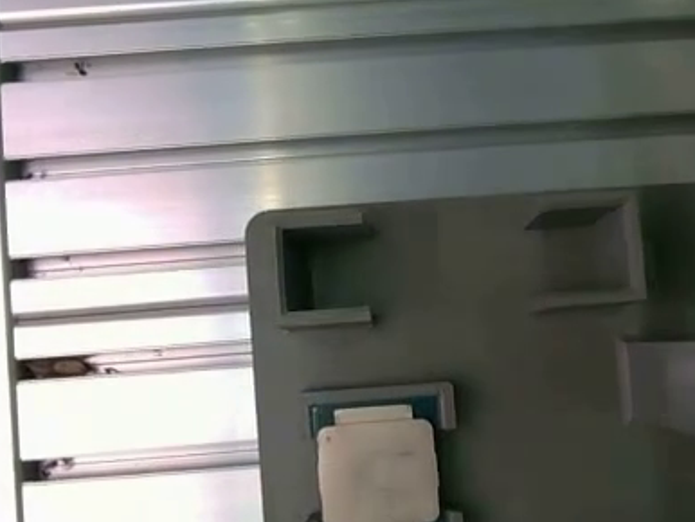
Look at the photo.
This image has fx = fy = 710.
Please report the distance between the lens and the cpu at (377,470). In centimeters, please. 25.5
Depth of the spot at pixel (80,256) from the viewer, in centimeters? 29.2
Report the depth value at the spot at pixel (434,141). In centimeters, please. 28.9
